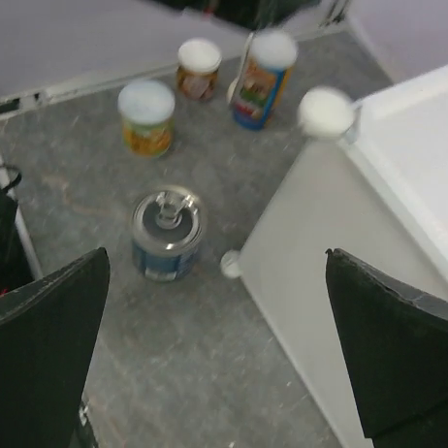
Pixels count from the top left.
side offset the white lid at pixel column 146, row 103:
9.6cm left
the white lid at pixel column 146, row 103 distance along gripper axis:
35.7cm
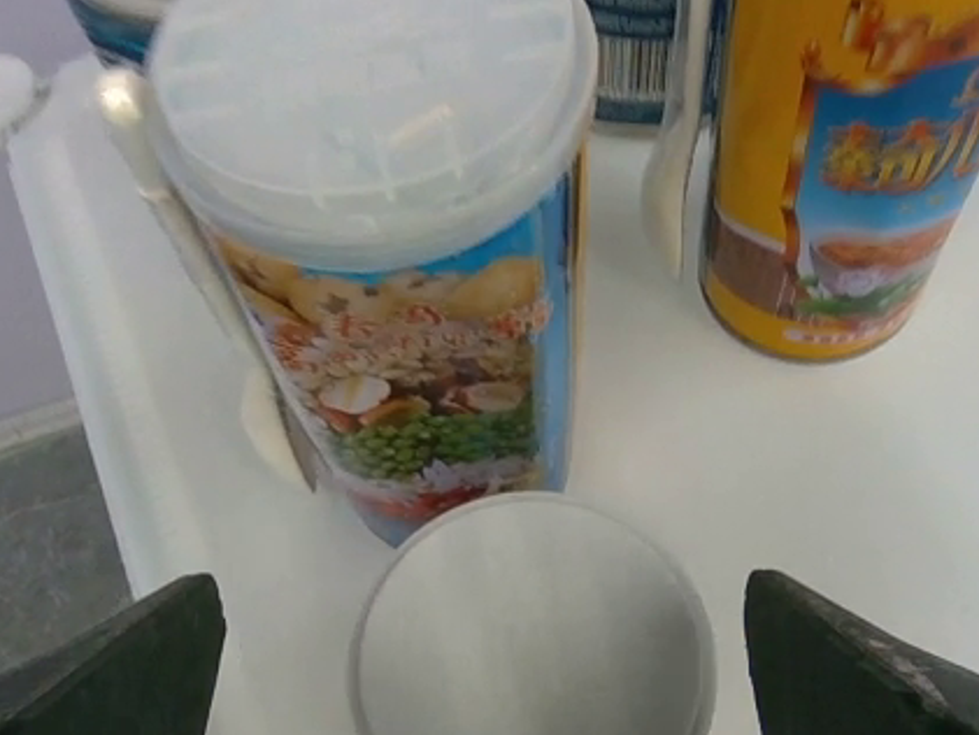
side offset the colourful can at pixel column 889, row 29:
7.0cm right
the colourful can at pixel column 889, row 29 distance along gripper axis:
7.4cm
